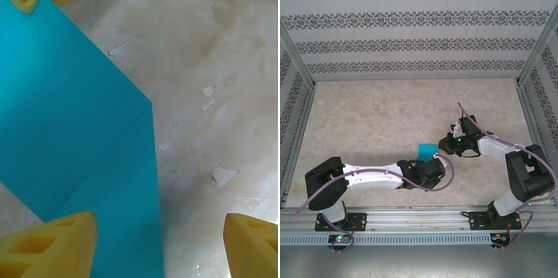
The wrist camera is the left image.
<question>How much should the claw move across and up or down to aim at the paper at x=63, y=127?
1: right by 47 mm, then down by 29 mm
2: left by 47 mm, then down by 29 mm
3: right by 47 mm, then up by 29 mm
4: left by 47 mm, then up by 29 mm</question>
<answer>4</answer>
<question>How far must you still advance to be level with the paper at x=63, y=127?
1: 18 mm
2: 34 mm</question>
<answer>2</answer>
